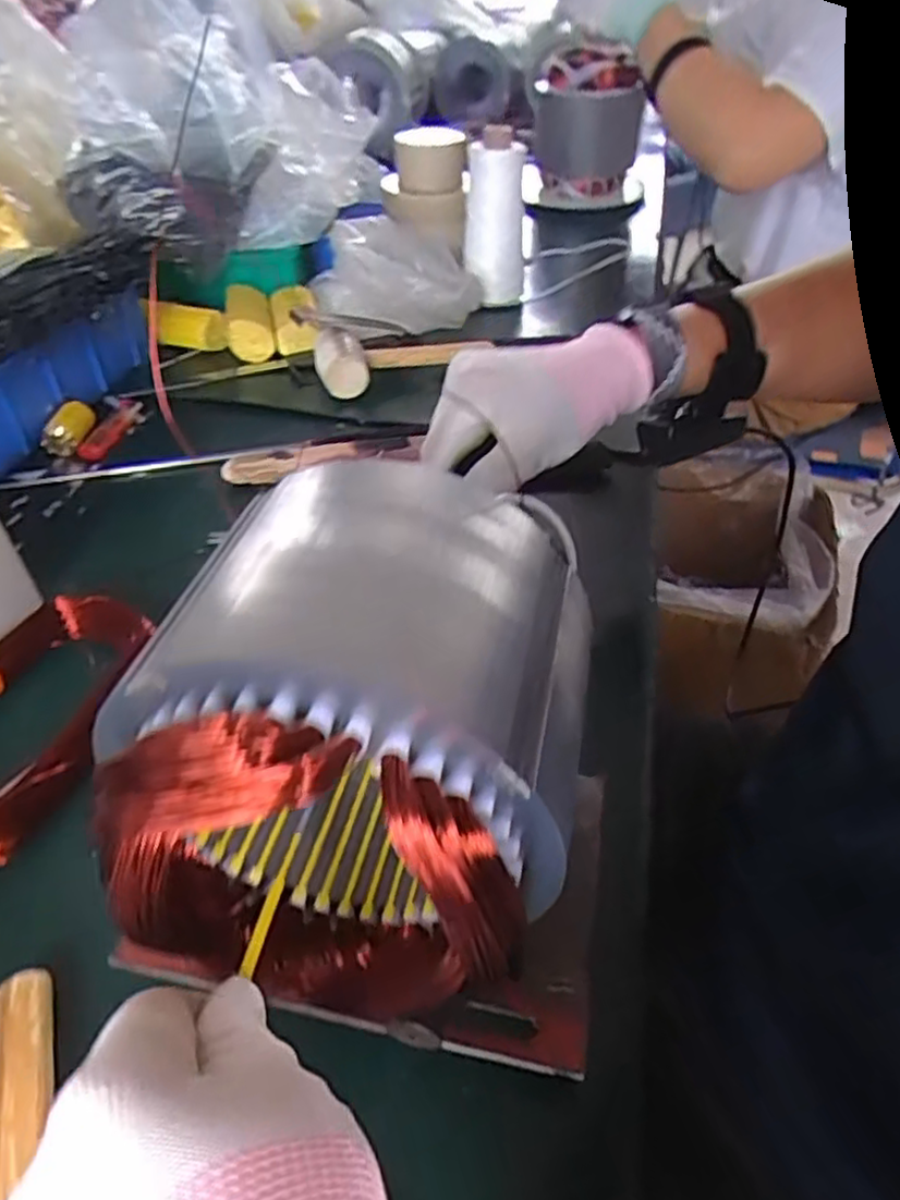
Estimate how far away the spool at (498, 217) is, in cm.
80.7
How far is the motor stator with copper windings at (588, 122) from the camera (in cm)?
110.0
